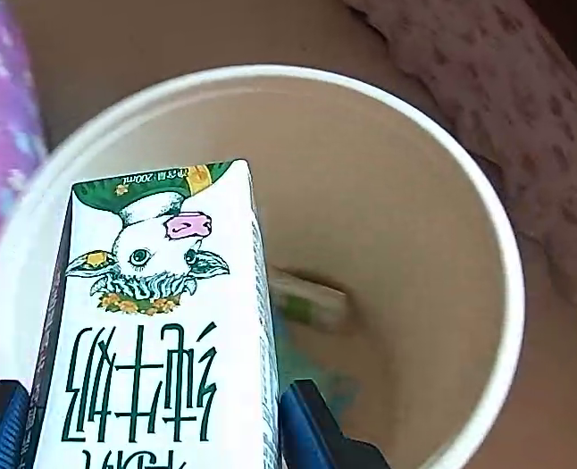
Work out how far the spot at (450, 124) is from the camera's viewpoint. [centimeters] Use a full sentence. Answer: The camera sees the spot at (450, 124) at a depth of 74.0 centimeters.
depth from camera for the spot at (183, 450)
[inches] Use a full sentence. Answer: Seen from the camera, the spot at (183, 450) lies at a depth of 3.4 inches.
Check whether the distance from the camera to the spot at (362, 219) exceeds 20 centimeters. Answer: yes
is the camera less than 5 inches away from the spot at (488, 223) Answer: no
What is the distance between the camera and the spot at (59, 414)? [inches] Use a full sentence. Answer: The spot at (59, 414) is at a depth of 3.5 inches.
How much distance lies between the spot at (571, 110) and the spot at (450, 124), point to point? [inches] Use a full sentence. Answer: The 3D distance between the spot at (571, 110) and the spot at (450, 124) comes to 11.5 inches.
